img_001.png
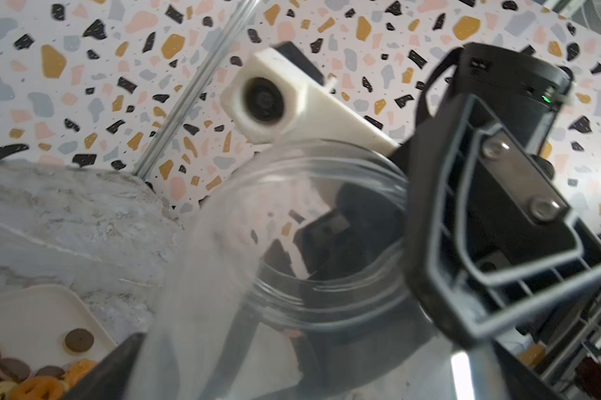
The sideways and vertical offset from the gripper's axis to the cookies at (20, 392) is 26 centimetres left and 21 centimetres down.
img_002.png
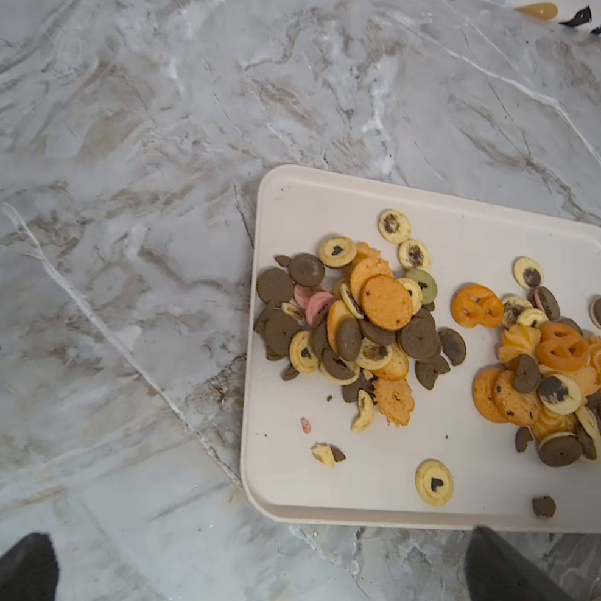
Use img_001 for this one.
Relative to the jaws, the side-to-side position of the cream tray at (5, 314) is 34 centimetres left.
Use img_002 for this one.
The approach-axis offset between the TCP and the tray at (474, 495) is 17 centimetres.
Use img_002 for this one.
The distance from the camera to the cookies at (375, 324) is 32 centimetres.
